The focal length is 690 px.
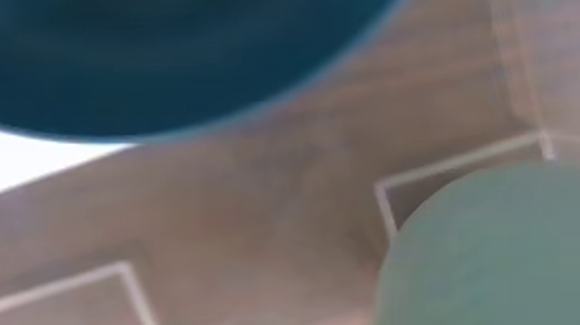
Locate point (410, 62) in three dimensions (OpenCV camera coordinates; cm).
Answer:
(4.6, -3.8, 25.9)

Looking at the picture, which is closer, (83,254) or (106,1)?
(106,1)

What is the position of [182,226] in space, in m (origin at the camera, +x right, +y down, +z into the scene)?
(-0.042, 0.026, 0.275)

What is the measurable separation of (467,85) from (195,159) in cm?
10.8

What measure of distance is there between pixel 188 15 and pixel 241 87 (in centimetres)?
4.5

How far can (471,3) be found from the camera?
0.255 m

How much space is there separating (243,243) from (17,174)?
8.9 cm

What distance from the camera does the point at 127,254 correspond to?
0.910 ft

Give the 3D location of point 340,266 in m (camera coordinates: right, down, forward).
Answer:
(0.021, 0.043, 0.277)

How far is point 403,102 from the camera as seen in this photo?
0.861 feet

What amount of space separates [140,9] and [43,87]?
42 millimetres

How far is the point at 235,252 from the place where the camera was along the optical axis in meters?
0.276

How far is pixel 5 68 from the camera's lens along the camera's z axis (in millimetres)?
208

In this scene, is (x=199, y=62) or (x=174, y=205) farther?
(x=174, y=205)

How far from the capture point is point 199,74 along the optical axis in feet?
0.678

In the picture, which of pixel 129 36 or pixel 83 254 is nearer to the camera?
pixel 129 36

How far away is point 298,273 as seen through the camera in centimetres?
27.7

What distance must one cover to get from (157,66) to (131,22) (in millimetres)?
21

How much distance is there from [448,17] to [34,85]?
0.145 metres

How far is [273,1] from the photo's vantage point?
0.214 m

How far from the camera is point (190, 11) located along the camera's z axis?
0.226 m
